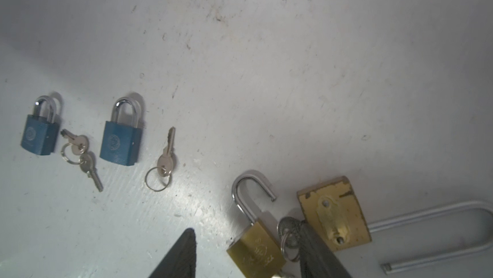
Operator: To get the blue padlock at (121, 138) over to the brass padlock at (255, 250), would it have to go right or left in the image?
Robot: Right.
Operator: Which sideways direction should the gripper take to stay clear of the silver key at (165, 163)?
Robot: Right.
